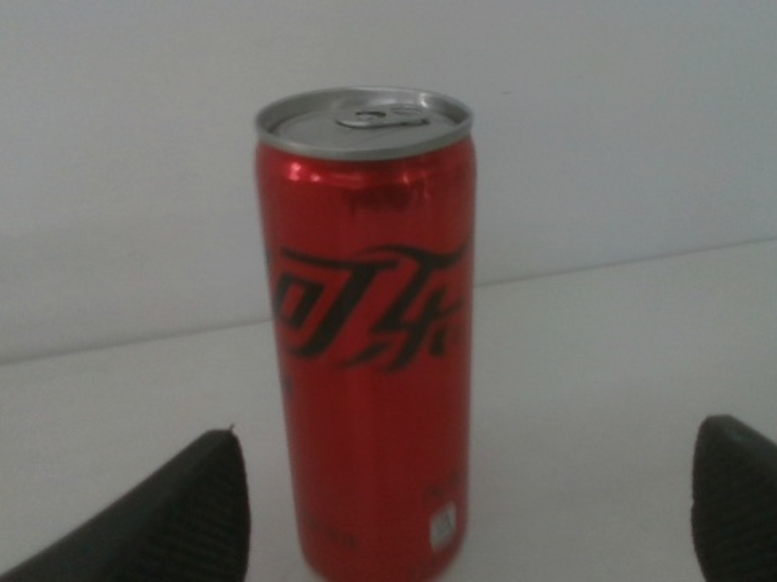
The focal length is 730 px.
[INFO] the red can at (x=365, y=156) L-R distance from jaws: 2.1 cm to the left.
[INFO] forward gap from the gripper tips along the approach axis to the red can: 6.3 cm.
